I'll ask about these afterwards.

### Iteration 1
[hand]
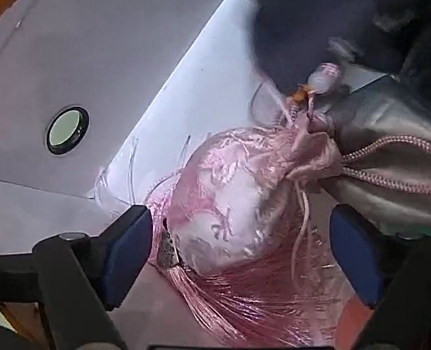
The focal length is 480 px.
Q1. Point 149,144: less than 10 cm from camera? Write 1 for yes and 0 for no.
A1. 0

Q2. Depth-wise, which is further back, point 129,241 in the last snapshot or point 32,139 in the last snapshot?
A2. point 32,139 in the last snapshot


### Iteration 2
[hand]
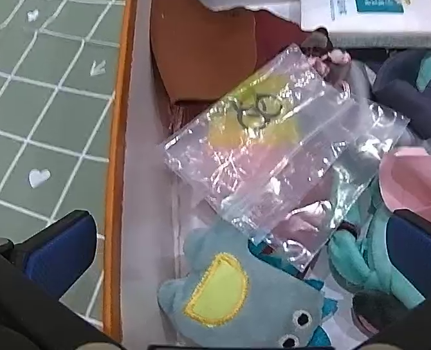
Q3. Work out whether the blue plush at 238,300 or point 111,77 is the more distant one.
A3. point 111,77

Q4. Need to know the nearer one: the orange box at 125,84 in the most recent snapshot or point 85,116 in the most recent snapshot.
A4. the orange box at 125,84 in the most recent snapshot

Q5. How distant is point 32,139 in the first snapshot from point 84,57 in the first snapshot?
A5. 4.0 cm

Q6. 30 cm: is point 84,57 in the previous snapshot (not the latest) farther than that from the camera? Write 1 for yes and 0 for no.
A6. 0

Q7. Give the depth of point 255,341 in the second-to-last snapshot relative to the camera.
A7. 18.4 cm

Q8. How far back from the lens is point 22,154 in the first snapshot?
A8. 18.5 cm

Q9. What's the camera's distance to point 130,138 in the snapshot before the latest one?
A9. 23.9 cm

